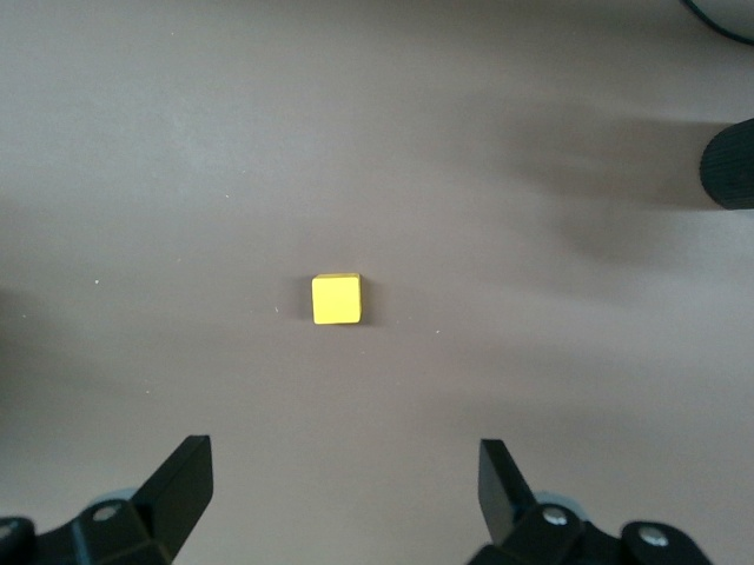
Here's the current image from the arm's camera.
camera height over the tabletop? ~53.0 cm.
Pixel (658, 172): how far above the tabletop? ~0.0 cm.
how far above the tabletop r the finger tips ~37.5 cm.
